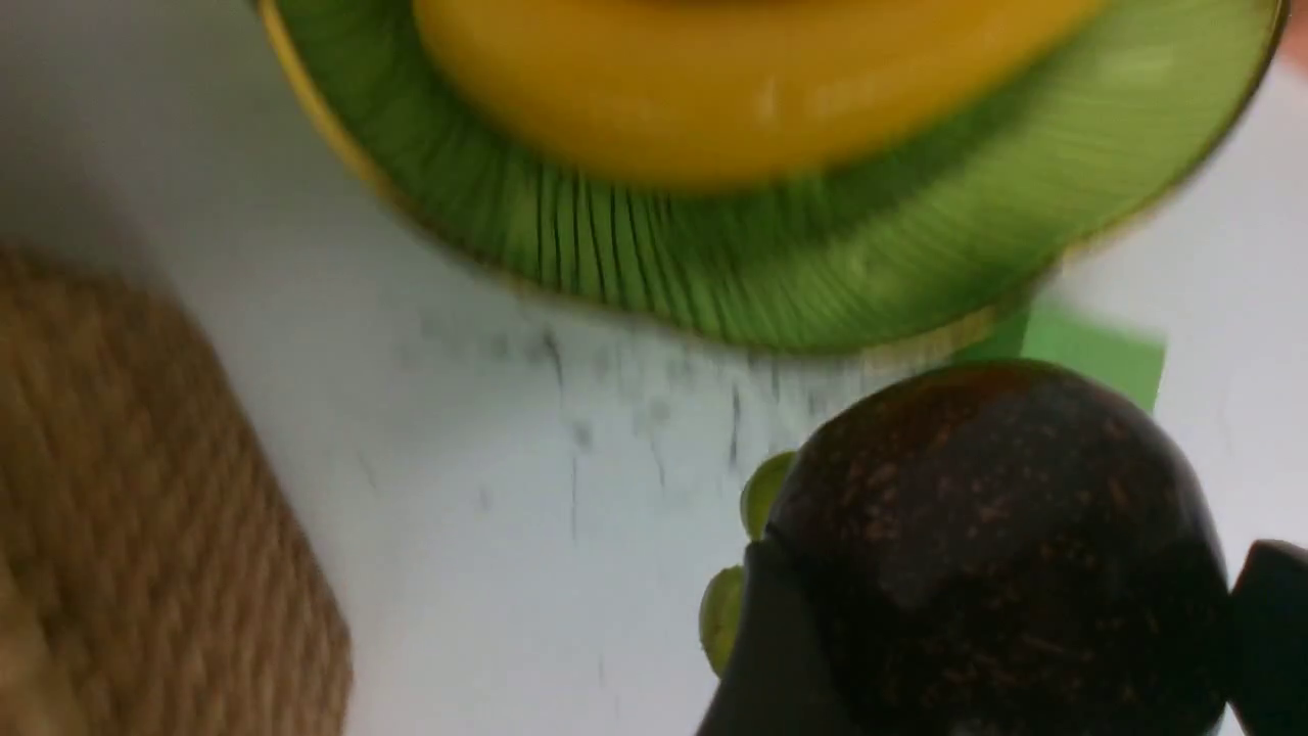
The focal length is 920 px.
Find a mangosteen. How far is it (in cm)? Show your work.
Position in the image: (991, 533)
Edges: (782, 547), (1219, 547)
Size in pixels = 1219 − 782 = 437 px
True size ≈ 5.2 cm
Depth = focal length × true size / size in pixels = 920 × 5.2 / 437 = 10.9 cm
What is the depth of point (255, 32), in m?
0.222
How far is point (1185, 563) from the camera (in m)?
0.106
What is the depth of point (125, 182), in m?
0.216
